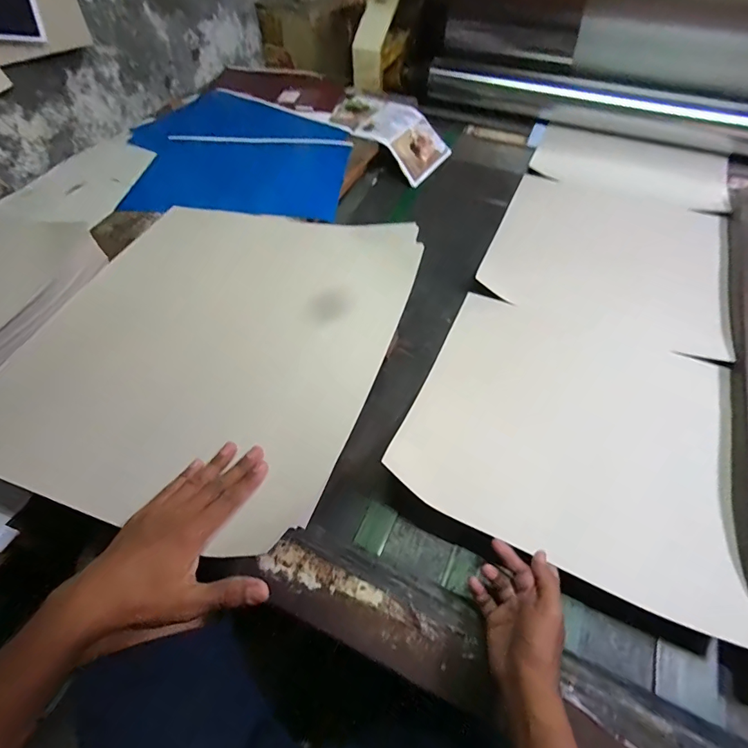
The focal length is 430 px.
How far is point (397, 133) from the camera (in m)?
1.044
